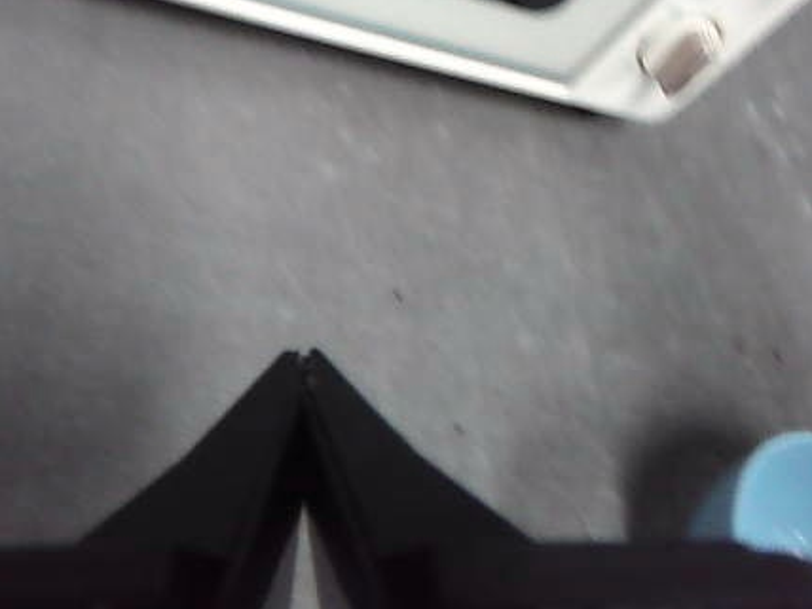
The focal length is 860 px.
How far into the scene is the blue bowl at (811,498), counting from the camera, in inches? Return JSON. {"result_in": 13.7}
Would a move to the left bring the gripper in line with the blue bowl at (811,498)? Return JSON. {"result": false}
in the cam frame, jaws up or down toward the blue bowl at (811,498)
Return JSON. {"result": "down"}
